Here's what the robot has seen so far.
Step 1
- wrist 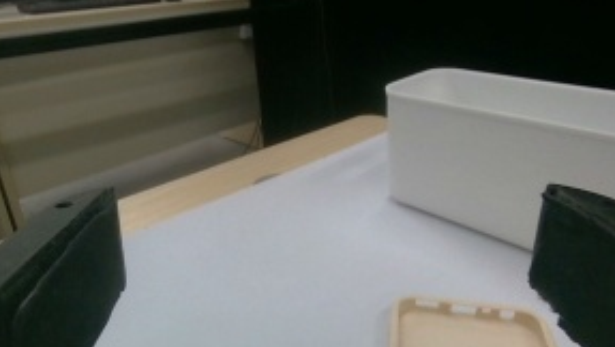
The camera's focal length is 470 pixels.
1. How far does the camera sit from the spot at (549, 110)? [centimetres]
Approximately 36.3 centimetres.
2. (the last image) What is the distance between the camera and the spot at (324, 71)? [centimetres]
Approximately 137.8 centimetres.
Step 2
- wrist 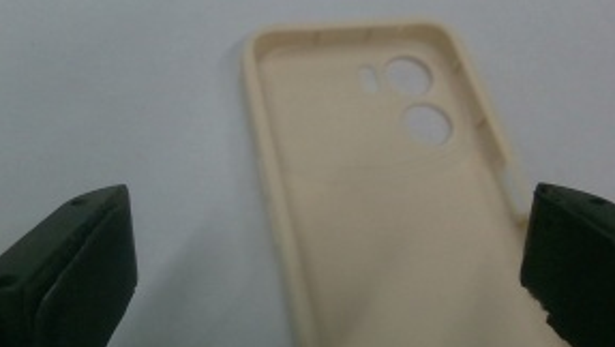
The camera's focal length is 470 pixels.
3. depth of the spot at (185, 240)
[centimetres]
Approximately 13.2 centimetres.
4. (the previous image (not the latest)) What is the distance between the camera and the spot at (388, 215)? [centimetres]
Approximately 37.0 centimetres.
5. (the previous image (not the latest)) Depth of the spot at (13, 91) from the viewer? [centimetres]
Approximately 120.6 centimetres.
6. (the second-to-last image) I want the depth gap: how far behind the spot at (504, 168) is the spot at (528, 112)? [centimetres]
Approximately 6.6 centimetres.
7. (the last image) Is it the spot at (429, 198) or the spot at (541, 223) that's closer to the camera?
The spot at (541, 223).
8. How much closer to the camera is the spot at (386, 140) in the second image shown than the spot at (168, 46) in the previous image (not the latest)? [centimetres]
133.8 centimetres.
